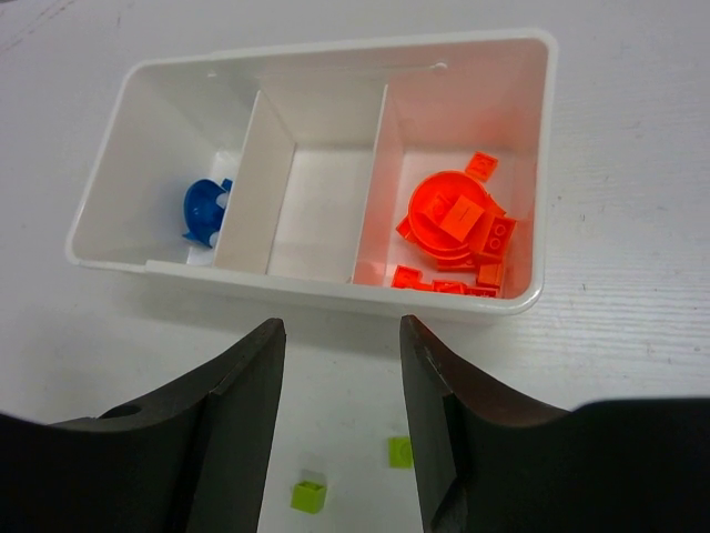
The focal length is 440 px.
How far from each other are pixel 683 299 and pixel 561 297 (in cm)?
6.4

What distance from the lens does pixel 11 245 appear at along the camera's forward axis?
0.410m

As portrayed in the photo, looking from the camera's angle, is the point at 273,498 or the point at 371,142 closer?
the point at 273,498

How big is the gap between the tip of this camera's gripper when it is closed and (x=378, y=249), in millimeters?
126

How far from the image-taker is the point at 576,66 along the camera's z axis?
30.2 cm

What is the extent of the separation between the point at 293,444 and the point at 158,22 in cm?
42.9

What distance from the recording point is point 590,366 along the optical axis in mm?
248

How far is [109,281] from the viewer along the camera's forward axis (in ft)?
1.194

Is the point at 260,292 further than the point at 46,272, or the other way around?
the point at 46,272

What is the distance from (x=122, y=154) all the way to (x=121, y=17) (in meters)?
0.277

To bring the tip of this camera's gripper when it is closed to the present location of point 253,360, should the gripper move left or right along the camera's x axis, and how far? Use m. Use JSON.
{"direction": "left", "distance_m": 0.020}

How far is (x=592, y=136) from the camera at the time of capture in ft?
0.933

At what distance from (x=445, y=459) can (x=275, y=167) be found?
10.60 inches

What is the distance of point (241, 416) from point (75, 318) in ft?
1.120

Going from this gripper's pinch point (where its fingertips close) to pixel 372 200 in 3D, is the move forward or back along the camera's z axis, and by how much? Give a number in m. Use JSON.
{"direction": "forward", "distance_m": 0.098}

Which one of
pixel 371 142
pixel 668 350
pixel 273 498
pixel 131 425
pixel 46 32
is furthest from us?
pixel 46 32

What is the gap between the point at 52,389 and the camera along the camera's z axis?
35.0cm

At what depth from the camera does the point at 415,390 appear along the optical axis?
0.369 ft

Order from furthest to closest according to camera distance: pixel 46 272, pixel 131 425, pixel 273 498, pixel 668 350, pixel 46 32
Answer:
pixel 46 32 > pixel 46 272 > pixel 273 498 > pixel 668 350 > pixel 131 425

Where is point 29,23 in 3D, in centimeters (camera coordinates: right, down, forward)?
(-38.2, -28.6, 50.6)

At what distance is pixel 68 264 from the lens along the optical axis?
0.383 metres

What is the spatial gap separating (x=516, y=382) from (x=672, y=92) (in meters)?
0.211

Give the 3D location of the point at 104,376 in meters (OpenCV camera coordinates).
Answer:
(-0.197, 0.084, 0.339)

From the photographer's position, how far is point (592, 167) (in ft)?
0.915

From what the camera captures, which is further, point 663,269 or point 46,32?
point 46,32

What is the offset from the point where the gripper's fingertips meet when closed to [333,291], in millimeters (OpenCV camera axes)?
(-6, -9, 52)

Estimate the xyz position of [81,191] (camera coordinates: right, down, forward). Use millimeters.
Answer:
(-257, -73, 404)
